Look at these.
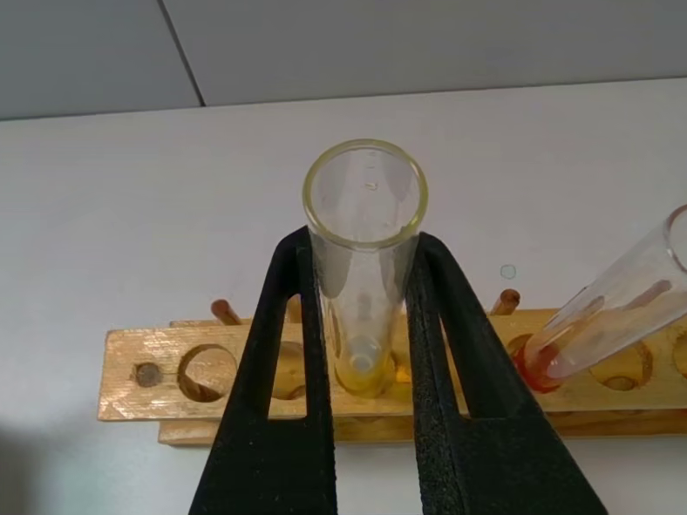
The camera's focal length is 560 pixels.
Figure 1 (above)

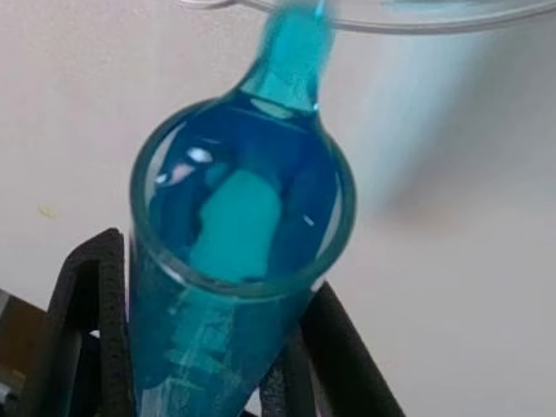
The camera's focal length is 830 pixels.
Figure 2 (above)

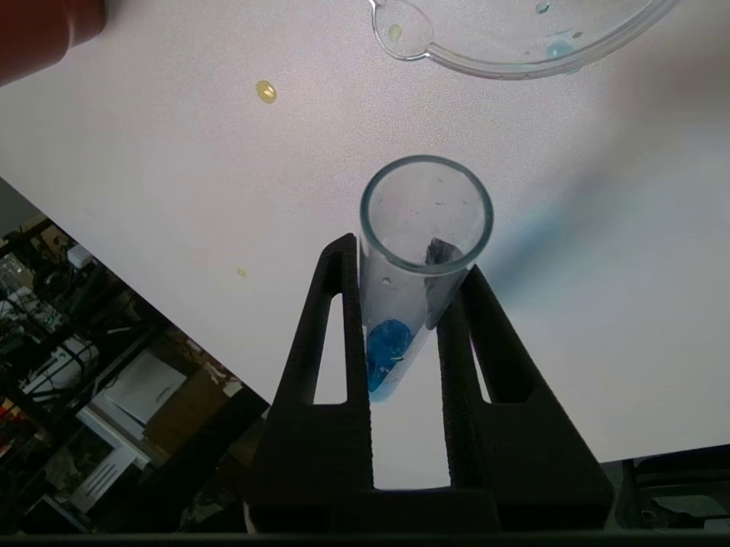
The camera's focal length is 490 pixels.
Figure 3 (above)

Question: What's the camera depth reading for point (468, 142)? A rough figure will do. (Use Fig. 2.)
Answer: Somewhere near 20 cm.

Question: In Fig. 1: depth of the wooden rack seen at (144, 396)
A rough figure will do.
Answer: 20 cm from the camera.

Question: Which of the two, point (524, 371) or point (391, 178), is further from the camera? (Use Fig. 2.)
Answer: I think point (524, 371).

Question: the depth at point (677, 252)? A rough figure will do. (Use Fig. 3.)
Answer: Maybe 18 cm.

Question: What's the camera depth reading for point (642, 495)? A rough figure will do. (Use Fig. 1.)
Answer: I'd say 26 cm.

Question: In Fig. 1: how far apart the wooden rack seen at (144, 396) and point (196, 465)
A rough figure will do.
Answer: ~9 cm

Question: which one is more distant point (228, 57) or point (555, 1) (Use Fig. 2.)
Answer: Point (228, 57) is further away.

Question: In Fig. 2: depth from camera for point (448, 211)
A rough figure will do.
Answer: Roughly 22 cm.

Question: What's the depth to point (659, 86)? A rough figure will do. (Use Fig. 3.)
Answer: It's 15 cm away.

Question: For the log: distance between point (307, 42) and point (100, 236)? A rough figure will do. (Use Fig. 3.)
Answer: 30 cm

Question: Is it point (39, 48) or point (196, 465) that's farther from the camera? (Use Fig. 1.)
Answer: Point (39, 48) is further.

